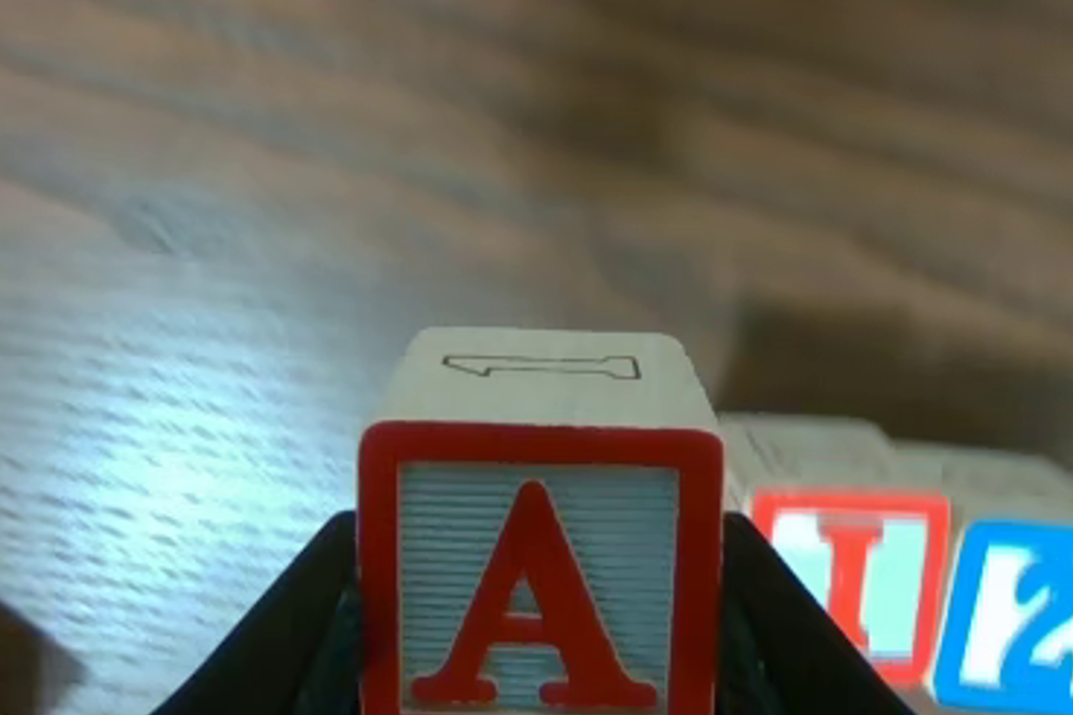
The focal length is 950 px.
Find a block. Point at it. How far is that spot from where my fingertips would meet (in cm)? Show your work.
Where the fingertips would meet: pixel (519, 564), depth ~ 9.5 cm
Block: pixel (537, 445), depth ~ 7.9 cm
Ahead = object depth - fingertip depth = 7.9 - 9.5 = -1.6 cm
Right of the fingertips ~ 0.2 cm
Down from the fingertips ~ -1.6 cm
Straight-line distance = sqrt(ahead**2 + right**2 + down**2) = sqrt((-1.6)**2 + 0.2**2 + (-1.6)**2) = 2.3 cm
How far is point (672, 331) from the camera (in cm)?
16.1
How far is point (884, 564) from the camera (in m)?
0.135
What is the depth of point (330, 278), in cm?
15.8
